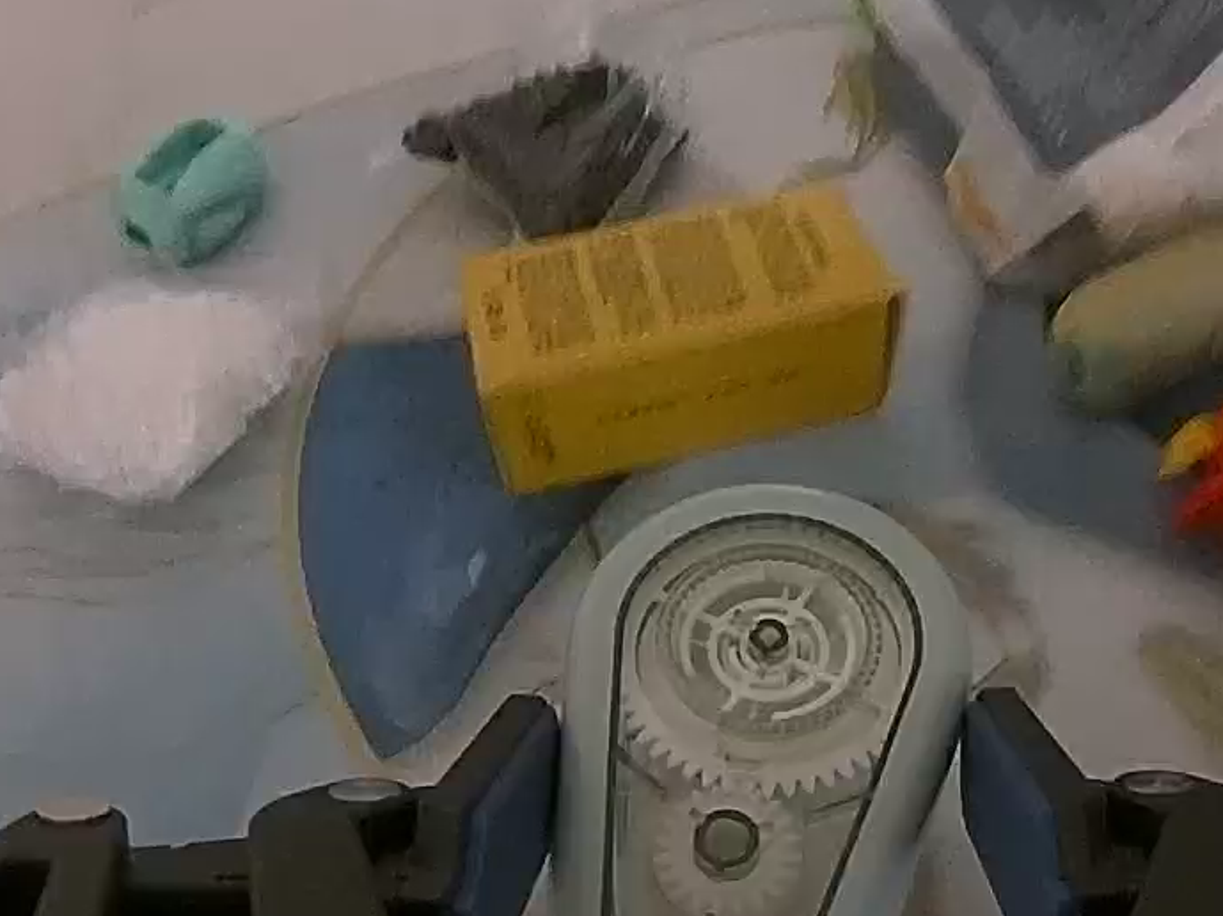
[request] Give your best guess for how wide the yellow box is. [m]
[reply] ~0.042 meters
[request] distance from camera to the yellow box (m)?
[reply] ~0.217 meters
[request] Work out how long the yellow box is. [m]
[reply] ~0.072 meters
